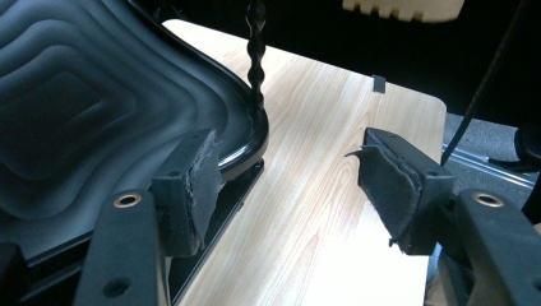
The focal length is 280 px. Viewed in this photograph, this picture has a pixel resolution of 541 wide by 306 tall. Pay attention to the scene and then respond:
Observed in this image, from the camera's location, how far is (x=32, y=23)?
21.8 centimetres

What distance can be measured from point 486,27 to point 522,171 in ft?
2.262

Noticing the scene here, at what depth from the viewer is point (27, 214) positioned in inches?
6.89

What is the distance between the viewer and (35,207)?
17.9 cm

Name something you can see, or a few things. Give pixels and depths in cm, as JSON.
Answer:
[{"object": "black beaded post", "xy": [255, 52], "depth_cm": 23.4}]

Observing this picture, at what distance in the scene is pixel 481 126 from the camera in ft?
4.311

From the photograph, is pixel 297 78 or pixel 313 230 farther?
pixel 297 78

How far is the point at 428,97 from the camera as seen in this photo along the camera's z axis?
18.80 inches

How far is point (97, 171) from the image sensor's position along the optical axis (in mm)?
209

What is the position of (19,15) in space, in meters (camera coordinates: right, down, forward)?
(-0.196, -0.107, 0.215)

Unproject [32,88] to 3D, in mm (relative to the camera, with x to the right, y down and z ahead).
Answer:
(-174, -47, 201)

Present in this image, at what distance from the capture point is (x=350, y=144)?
1.321ft

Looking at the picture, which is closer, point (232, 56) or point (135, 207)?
point (135, 207)

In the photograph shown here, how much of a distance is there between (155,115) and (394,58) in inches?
41.25

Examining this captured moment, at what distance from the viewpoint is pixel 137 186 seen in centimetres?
22.0

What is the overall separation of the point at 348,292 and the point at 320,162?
0.164m

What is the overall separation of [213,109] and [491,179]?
1318 millimetres

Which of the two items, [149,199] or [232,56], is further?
[232,56]
